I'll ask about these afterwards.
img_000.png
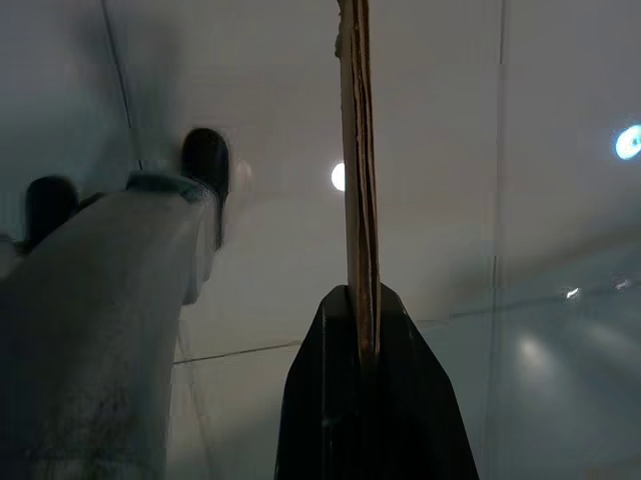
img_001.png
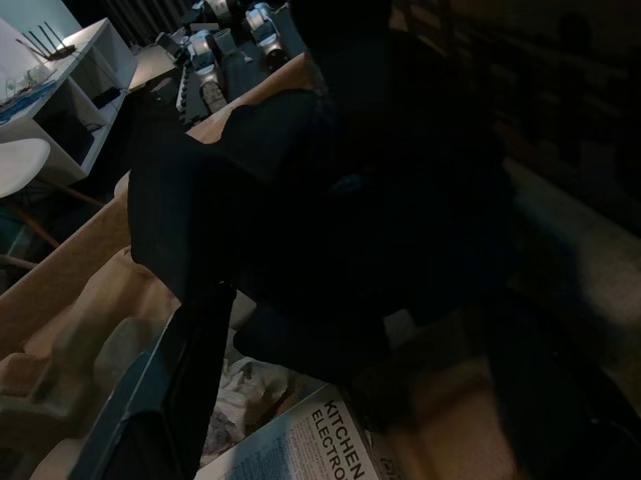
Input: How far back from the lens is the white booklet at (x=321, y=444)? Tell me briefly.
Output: Looks like 11.0 cm.
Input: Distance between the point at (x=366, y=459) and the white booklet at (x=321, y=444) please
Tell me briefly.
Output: Straight line: 1.3 cm.
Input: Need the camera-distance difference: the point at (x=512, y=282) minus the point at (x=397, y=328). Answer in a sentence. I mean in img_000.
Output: The gap is 69.6 cm.
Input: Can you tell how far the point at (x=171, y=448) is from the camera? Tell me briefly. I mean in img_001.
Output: About 7.0 cm.
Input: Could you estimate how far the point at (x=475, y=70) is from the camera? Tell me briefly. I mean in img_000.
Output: 64.3 cm, roughly.
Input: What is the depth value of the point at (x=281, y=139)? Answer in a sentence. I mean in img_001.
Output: The depth is 8.9 cm.
